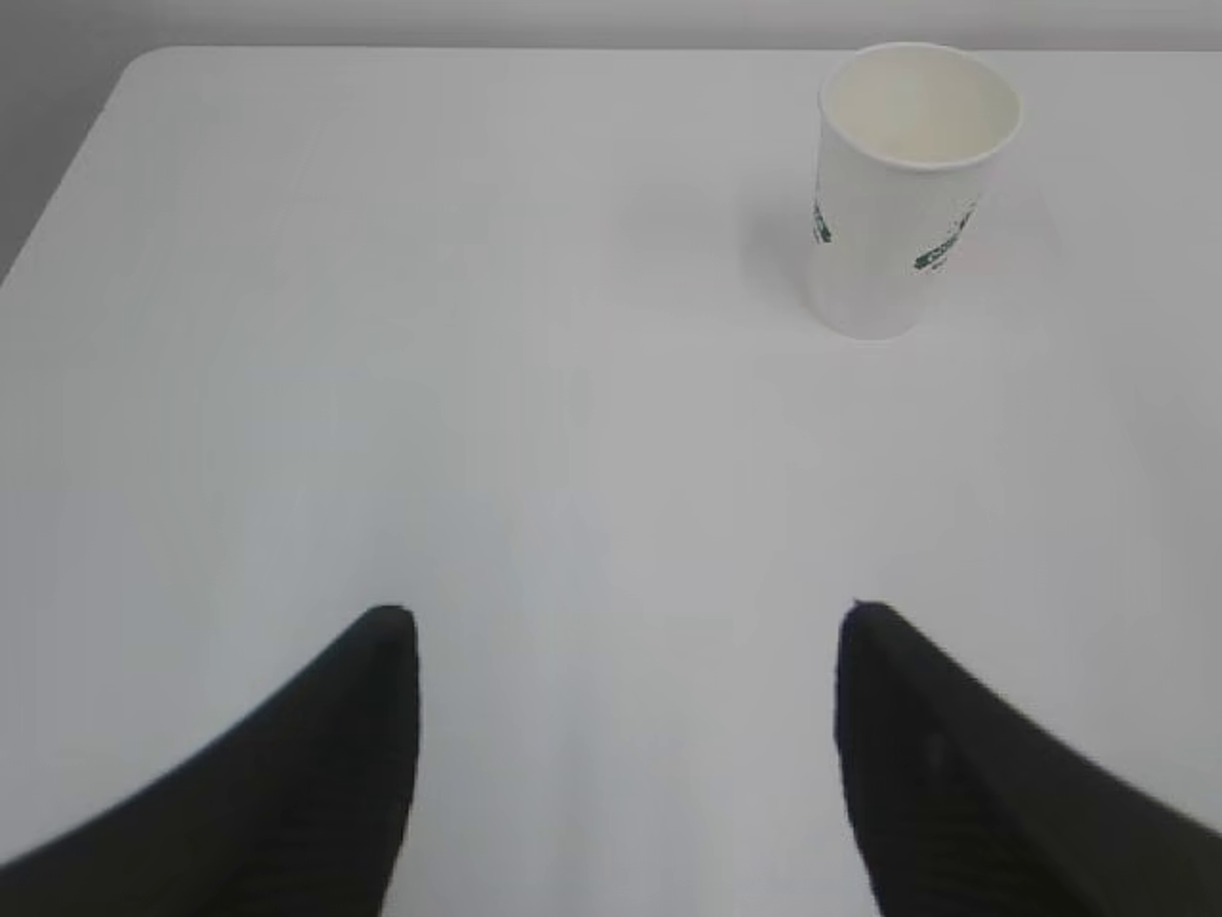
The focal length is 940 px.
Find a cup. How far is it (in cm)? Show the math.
Pixel: (919, 119)
Edges: (819, 150), (966, 224)
Size in pixels = sqrt((966 - 819)^2 + (224 - 150)^2) = 165 px
Real size ≈ 7.2 cm
Distance from the camera = focal length * real size / size in pixels = 940 * 7.2 / 165 = 41.0 cm
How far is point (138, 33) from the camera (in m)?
0.648
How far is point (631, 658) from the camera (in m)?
0.364
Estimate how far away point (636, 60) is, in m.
0.610
